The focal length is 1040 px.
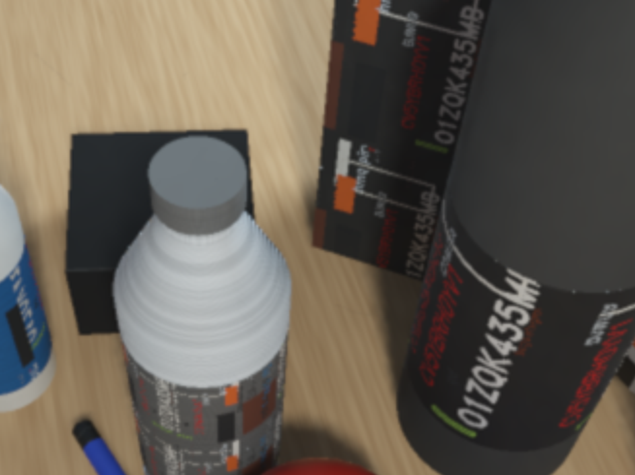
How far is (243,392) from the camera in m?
0.373

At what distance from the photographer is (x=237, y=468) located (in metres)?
0.418

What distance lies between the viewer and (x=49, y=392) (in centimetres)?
48.7

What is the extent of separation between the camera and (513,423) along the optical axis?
16.50 inches

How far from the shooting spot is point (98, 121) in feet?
1.973

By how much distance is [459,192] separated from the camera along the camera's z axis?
0.361m

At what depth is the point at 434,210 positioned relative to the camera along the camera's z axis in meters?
0.499
